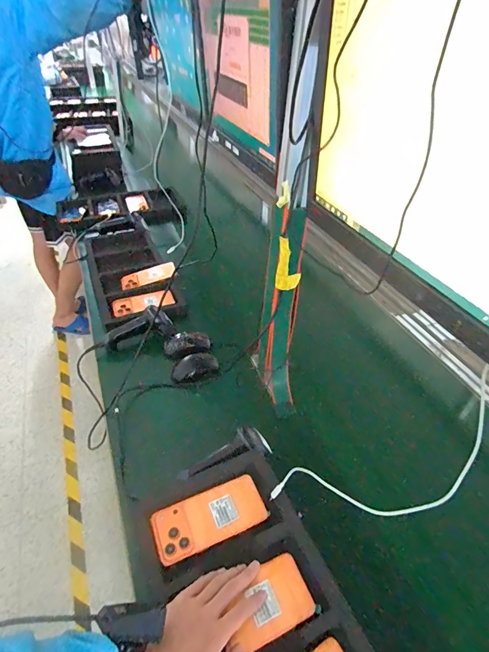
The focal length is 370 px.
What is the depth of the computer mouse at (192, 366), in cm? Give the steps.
Opposite edges: (171, 378), (217, 359)
Physical size ~ 11.3 cm
Size in the image = sqrt((217 - 171)**2 + (378 - 359)**2) = 50 px
Depth = focal length * physical size / size in the image = 370 * 11.3 / 50 = 83.6 cm
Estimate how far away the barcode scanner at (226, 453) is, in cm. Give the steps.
Opposite edges: (178, 475), (271, 449)
Physical size ~ 17.0 cm
Size in the image = sqrt((271 - 178)**2 + (475 - 449)**2) = 97 px
Depth = focal length * physical size / size in the image = 370 * 17.0 / 97 = 64.8 cm
